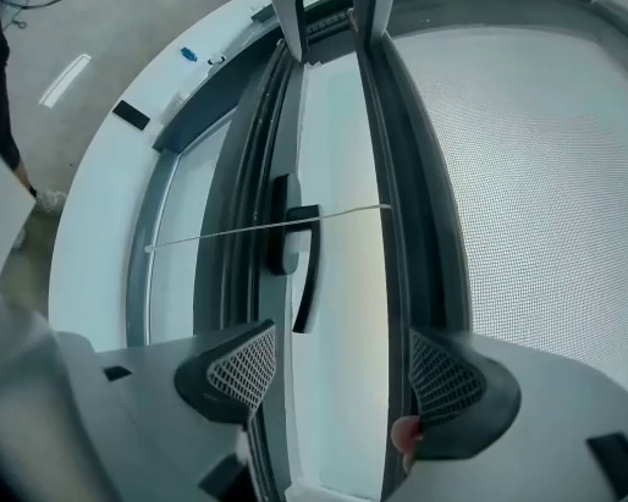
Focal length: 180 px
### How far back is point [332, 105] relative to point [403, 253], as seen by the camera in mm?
157

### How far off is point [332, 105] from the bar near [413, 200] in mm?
263

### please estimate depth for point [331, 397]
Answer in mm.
178

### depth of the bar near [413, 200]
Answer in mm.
87

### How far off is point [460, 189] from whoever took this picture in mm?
142

